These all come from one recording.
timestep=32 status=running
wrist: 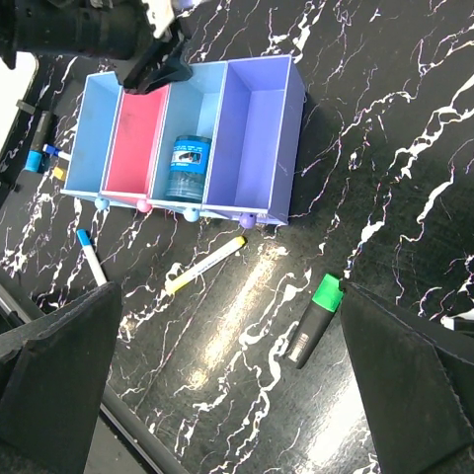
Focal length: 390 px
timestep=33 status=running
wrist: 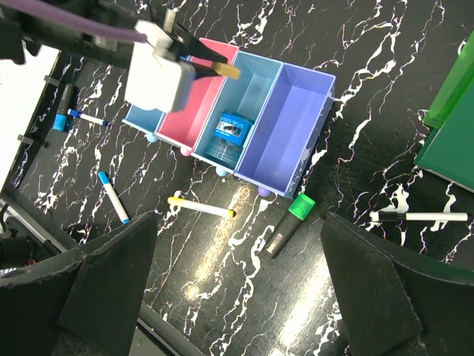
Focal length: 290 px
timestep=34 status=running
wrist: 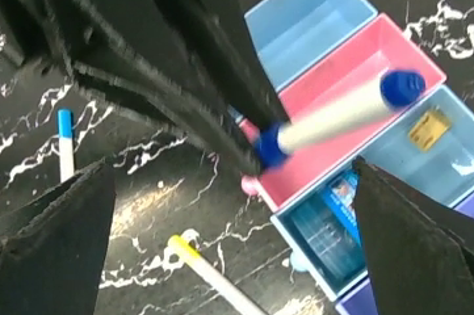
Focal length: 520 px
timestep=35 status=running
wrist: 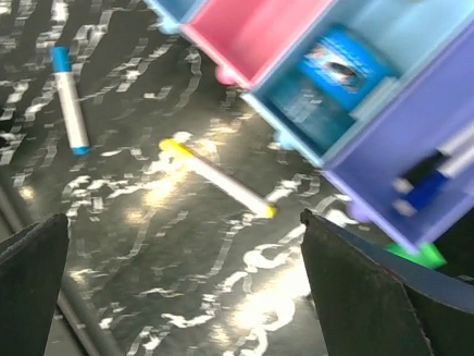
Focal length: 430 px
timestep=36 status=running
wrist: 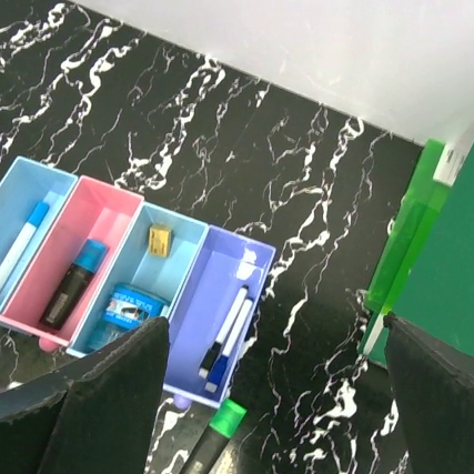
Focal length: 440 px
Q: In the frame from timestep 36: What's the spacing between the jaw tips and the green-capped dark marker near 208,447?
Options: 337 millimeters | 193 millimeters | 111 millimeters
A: 337 millimeters
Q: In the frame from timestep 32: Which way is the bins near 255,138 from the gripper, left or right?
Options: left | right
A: right
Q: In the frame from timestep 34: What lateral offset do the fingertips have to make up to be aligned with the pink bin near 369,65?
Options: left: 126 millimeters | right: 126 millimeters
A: right: 126 millimeters
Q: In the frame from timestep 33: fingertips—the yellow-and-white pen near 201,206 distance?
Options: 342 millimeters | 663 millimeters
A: 342 millimeters
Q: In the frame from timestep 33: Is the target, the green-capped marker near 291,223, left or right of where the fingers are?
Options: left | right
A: right
